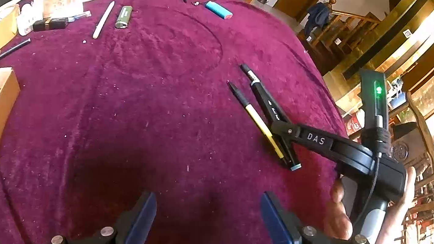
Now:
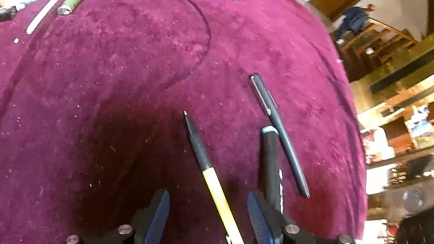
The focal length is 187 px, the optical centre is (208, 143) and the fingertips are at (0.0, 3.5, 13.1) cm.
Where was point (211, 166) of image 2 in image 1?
[248, 104]
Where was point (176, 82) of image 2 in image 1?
[212, 69]
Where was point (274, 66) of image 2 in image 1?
[261, 58]
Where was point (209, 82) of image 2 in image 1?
[229, 68]
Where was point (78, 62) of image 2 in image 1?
[151, 56]
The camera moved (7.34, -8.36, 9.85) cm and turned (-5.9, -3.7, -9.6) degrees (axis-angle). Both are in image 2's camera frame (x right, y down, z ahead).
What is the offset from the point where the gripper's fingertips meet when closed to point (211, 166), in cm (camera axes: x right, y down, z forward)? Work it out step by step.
Same point in image 1: (248, 104)
Lens distortion: small
With the camera's turn undone = (248, 104) rotated by (5.9, 3.7, 9.6) degrees = (270, 91)
Parallax in y = 91 - 166 = -75 px
Pixels from centre = 91 - 143 = -52 px
Depth = (focal length * move down - pixels from centre * move ahead) / parallax = (187 * (-8.36) - (-52) * 9.85) / (-75) = (-1563.32 - (-512.2)) / (-75) = -1051.12 / (-75) = 14.0 cm
Right of the camera = (x - centre x) * depth / focal length = (211 - 208) * 14.0 / 187 = 0.2 cm
Down from the camera = (y - centre y) * depth / focal length = (166 - 143) * 14.0 / 187 = 1.7 cm
Offset = (right, down, depth) - fingertips = (0.2, 1.7, 14.0) - (0.0, 3.5, 13.1) = (0.2, -1.8, 0.9) cm
Between the fingers? maybe
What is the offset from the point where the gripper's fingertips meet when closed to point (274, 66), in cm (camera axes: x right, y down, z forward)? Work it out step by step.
Same point in image 1: (261, 58)
Lens distortion: too large to triangulate
Depth ≈ 22.0 cm
Right of the camera ≈ 8.8 cm
Down from the camera ≈ -10.2 cm
Offset = (right, down, depth) - fingertips = (8.8, -10.2, 22.0) - (0.0, 3.5, 13.1) = (8.8, -13.7, 8.9) cm
Between the fingers? no
